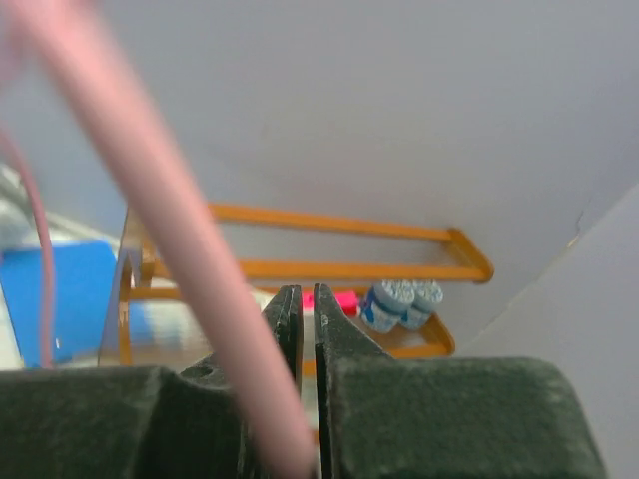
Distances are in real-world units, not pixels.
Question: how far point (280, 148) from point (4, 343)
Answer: Around 450 mm.

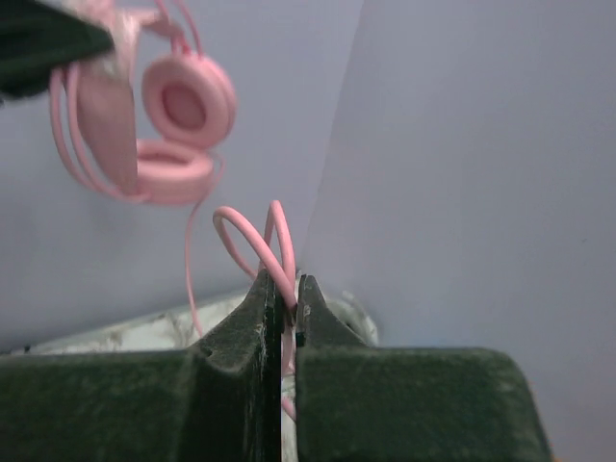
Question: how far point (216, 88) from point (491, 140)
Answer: Around 435 mm.

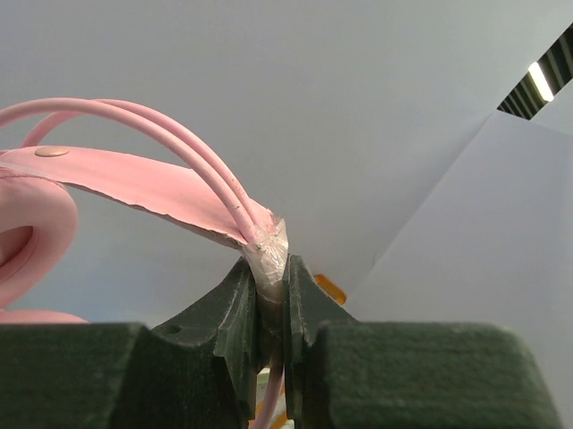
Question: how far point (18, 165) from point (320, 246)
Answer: Around 824 mm.

